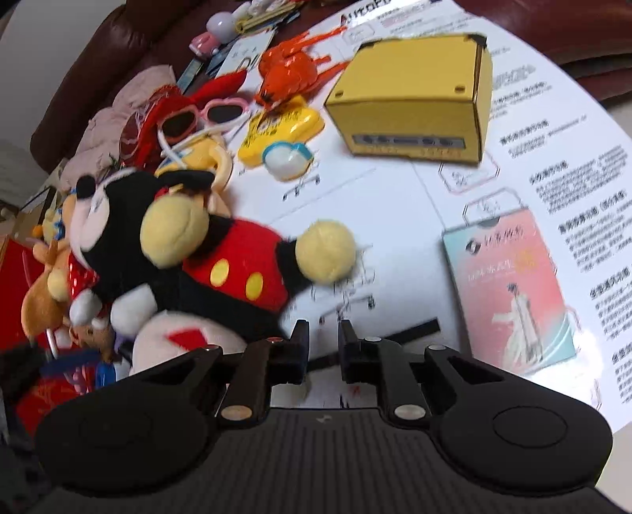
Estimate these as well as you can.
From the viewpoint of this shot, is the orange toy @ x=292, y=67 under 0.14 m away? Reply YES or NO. NO
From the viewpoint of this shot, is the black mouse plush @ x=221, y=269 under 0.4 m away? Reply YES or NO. YES
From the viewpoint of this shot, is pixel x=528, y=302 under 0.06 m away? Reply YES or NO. NO
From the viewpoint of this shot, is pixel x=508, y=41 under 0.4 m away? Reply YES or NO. YES
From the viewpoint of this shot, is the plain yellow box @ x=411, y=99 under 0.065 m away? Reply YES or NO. NO
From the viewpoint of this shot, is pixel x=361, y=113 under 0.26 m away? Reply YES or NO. YES
